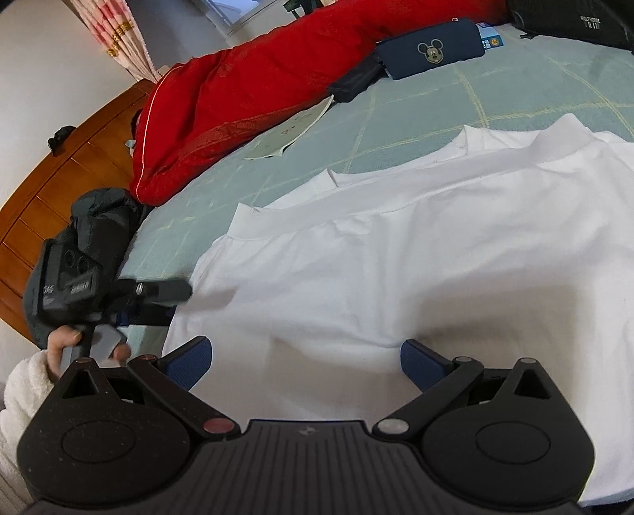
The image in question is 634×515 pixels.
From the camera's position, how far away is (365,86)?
19.17 inches

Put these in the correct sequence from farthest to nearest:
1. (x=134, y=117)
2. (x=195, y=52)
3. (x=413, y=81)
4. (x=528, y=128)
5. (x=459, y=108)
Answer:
(x=195, y=52)
(x=134, y=117)
(x=413, y=81)
(x=459, y=108)
(x=528, y=128)

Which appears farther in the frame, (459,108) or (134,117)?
(134,117)

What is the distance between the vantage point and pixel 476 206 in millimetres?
161

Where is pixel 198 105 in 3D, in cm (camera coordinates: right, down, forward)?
(-35.7, -55.0, 82.0)

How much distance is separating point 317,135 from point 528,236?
402 millimetres

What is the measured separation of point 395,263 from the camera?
0.177 metres

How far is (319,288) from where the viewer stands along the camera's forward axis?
202 mm

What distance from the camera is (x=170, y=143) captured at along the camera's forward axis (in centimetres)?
83.0

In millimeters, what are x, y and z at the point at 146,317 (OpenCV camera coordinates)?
(-163, 46, 269)

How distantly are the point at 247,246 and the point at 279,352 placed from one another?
0.141m

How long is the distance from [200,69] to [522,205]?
1.092m

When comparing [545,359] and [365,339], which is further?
[365,339]

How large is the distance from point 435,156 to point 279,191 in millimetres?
214

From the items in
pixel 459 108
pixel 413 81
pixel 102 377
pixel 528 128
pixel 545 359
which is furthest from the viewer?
pixel 413 81

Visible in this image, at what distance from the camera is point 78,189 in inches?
37.64

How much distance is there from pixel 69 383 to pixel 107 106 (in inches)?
64.98

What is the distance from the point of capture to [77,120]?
39.01 inches

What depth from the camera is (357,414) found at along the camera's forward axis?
14.0cm

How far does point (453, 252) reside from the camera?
0.155 meters

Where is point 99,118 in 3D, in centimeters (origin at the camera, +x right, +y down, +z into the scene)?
(-102.2, -76.1, 104.4)

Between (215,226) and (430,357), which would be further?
(215,226)

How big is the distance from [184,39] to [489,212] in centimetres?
250.9
